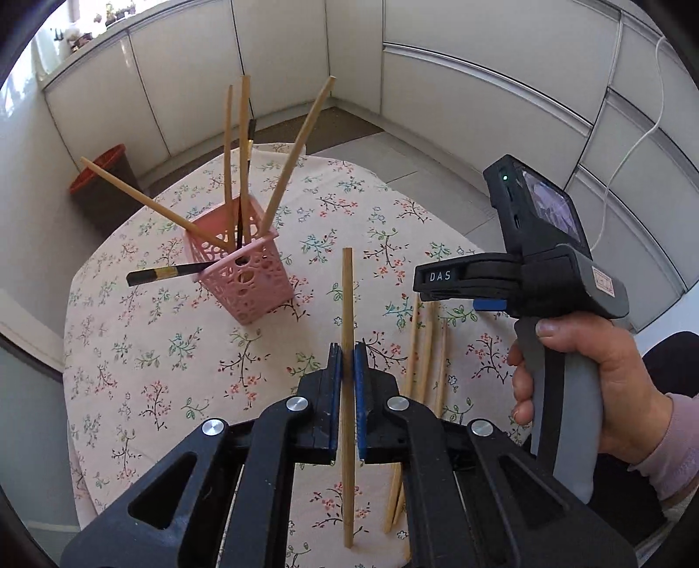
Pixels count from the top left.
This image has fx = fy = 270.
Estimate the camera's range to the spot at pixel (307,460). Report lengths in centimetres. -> 6.5
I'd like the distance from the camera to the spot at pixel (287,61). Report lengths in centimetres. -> 84.1
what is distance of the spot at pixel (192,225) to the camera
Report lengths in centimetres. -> 21.5
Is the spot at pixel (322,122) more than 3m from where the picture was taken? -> no
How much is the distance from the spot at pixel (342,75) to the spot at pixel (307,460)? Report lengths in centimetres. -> 131.8
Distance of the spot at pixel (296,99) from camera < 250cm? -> yes
